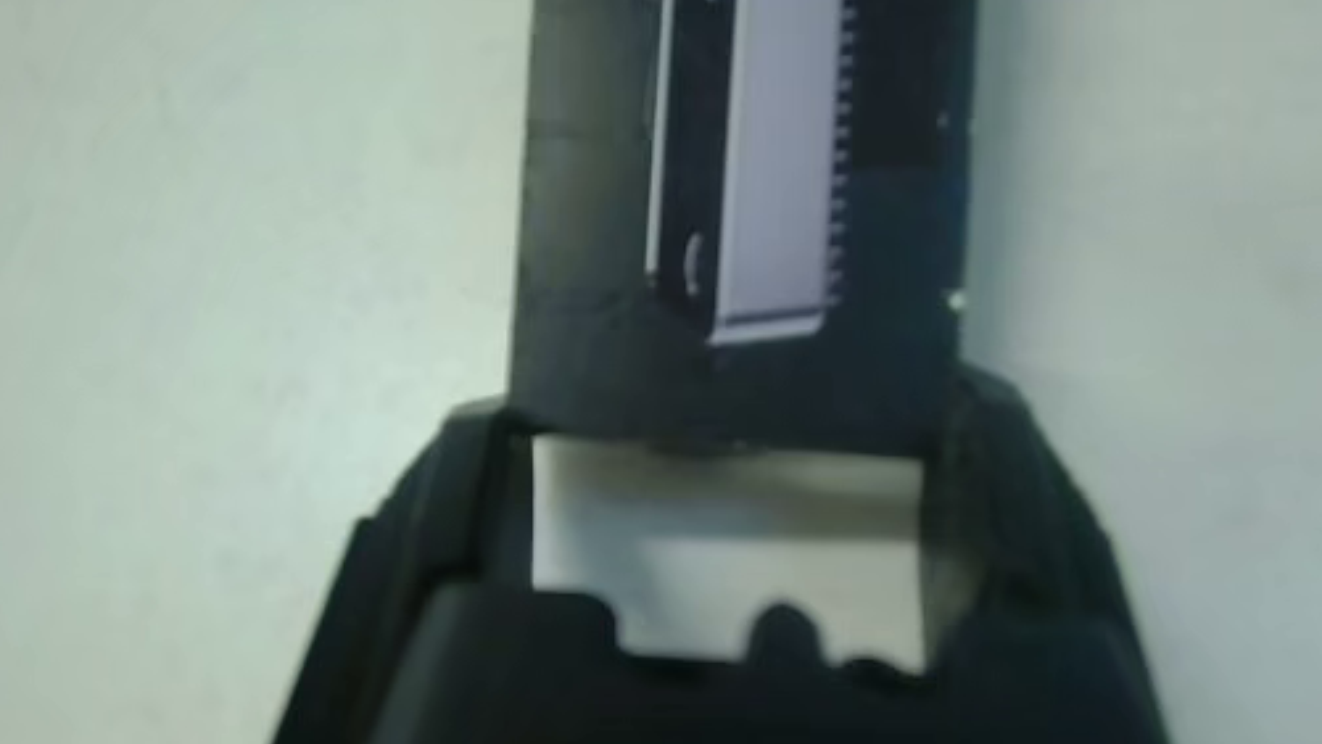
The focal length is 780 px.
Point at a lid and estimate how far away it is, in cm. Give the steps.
Location: (745, 114)
Edge pixels: (530, 116), (967, 141)
Size in the image = sqrt((967 - 530)^2 + (141 - 116)^2) = 438 px
Real size: about 5.5 cm
Distance from the camera = focal length * real size / size in the image = 780 * 5.5 / 438 = 9.8 cm
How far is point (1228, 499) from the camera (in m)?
0.103
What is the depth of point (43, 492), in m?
0.133
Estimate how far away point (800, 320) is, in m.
0.093
